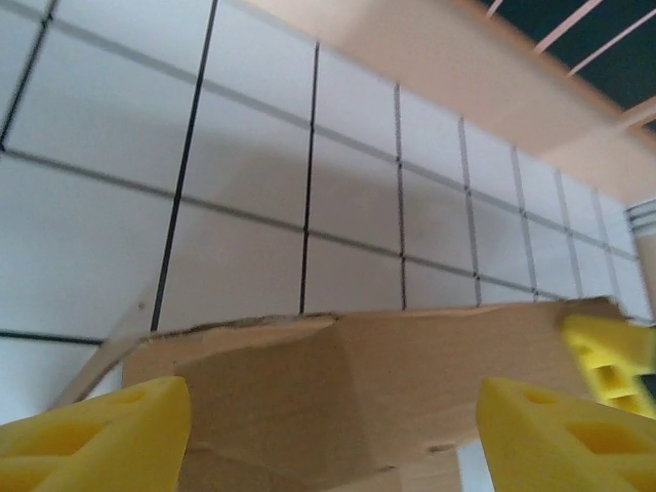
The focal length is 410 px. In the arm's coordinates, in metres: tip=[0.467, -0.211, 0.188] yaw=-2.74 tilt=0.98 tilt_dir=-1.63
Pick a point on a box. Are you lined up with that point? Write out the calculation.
Box: at (324, 402)
Spot straight below the gripper: (265, 398)
Gap right in the image ~ 0.018 m
Gap up in the image ~ -0.001 m
Image right, in the arm's axes = (cos(yaw), sin(yaw)) = (cos(-2.74), sin(-2.74)) = (-0.920, -0.391)
Image up, in the arm's axes = (-sin(yaw), cos(yaw)) = (0.391, -0.920)
Move = gap right * image right + gap up * image up = 0.018 * (-0.920, -0.391) + (-0.001) * (0.391, -0.920) = (-0.017, -0.006) m
Goal = tip + move = (0.467, -0.211) + (-0.017, -0.006) = (0.450, -0.217) m
Length of the move = sqrt((-0.017)**2 + (-0.006)**2) = 0.018 m
Lined up (within 0.02 m)? 0.018 < 0.02, so yes
